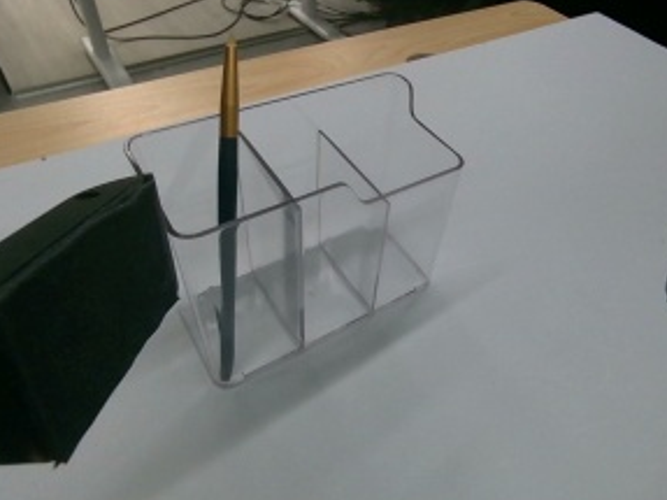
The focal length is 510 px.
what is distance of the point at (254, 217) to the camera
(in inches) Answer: It's roughly 6.8 in from the lens.
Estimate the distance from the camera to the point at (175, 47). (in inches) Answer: I'd say 72.8 in.
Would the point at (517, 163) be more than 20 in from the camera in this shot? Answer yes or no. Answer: no
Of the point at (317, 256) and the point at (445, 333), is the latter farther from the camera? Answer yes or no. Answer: yes
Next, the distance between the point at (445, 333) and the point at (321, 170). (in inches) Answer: About 4.2 in.
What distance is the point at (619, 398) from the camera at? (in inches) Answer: Maybe 9.3 in.
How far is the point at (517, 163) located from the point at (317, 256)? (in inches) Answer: About 8.8 in, straight-line.
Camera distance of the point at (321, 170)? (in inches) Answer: 10.0 in.
